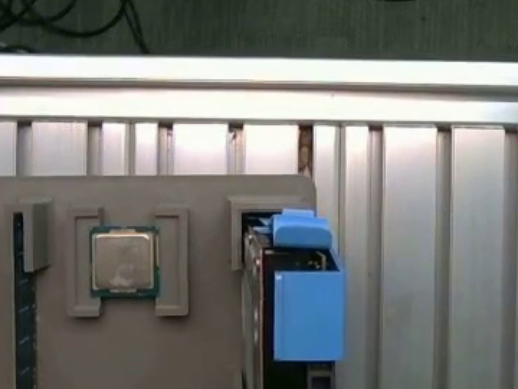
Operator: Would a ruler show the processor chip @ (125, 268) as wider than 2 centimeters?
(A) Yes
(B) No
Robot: (A) Yes
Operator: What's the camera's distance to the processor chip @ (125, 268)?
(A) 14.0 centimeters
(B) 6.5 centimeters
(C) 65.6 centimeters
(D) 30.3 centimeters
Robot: (D) 30.3 centimeters
